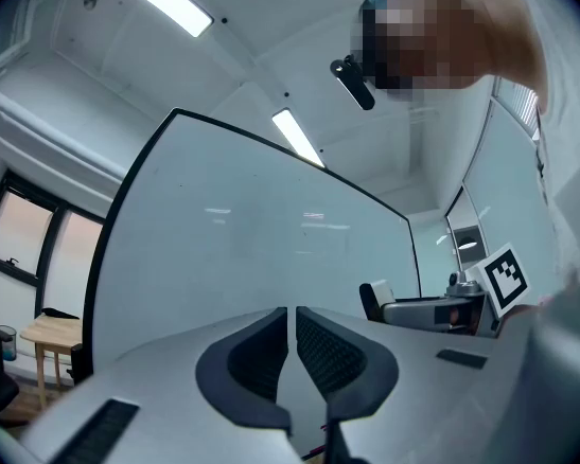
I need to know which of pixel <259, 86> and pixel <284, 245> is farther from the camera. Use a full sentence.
Between pixel <259, 86> and pixel <284, 245>, the one lying at greater depth is pixel <259, 86>.
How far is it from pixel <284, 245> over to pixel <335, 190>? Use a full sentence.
The real-world distance between pixel <284, 245> and pixel <335, 190> is approximately 0.30 meters.
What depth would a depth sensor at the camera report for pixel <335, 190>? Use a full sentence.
The z-distance from the camera to pixel <335, 190> is 0.54 meters.
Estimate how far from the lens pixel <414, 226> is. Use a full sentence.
The depth at pixel <414, 226> is 2.34 meters.
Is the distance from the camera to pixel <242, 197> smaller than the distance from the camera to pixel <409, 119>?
Yes
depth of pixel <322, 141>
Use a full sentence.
The distance from the camera to pixel <322, 141> comes out to 2.22 meters.
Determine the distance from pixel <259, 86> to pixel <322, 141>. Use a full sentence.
Going straight from pixel <259, 86> to pixel <322, 141> covers 1.20 meters.
